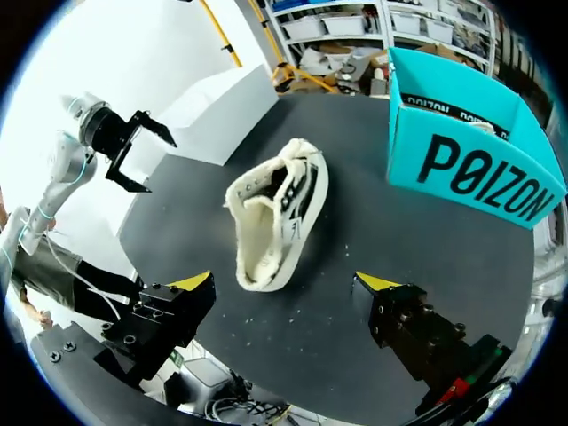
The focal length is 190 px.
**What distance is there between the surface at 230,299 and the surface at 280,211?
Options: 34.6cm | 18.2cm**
18.2cm

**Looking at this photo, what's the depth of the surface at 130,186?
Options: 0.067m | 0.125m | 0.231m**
0.231m

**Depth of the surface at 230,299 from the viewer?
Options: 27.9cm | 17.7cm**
27.9cm

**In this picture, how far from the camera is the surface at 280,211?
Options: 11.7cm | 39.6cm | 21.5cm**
21.5cm

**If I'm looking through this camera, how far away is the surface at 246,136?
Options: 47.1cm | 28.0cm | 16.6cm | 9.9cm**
47.1cm

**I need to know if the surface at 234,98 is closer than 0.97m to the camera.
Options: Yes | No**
Yes

